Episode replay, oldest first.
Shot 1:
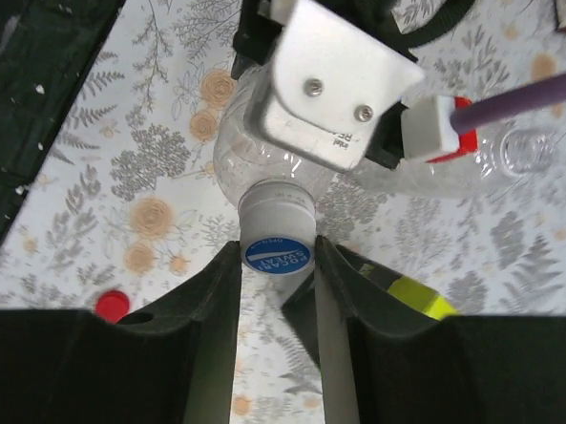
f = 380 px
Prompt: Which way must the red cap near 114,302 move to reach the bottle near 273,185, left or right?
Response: Right

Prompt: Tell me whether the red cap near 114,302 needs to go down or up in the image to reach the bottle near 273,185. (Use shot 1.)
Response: Up

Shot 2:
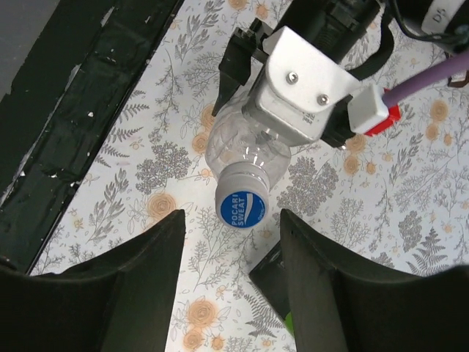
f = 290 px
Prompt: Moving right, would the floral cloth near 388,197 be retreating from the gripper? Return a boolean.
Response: True

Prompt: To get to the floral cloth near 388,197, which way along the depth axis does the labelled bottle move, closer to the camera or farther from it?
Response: Farther

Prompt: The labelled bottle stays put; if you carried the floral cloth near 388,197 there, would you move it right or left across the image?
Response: Left

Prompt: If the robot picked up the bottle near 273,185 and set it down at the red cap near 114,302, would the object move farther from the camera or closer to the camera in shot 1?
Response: Farther

